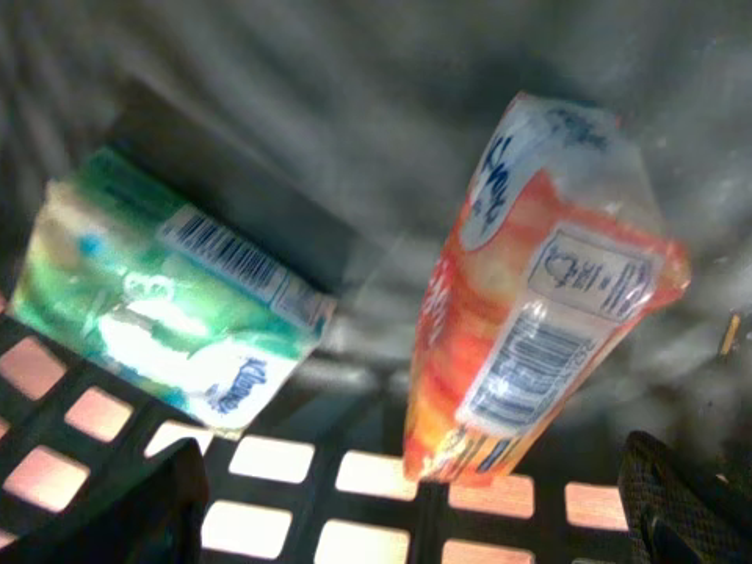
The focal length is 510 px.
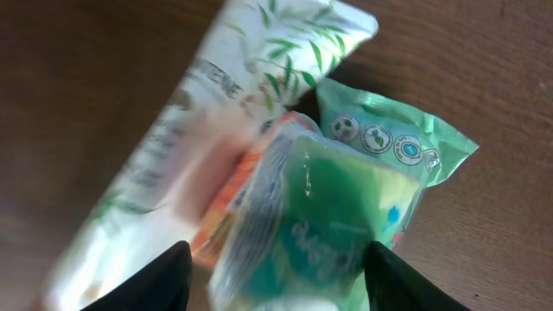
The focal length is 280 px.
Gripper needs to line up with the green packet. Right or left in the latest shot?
right
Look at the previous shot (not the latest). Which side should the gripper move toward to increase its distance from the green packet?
right
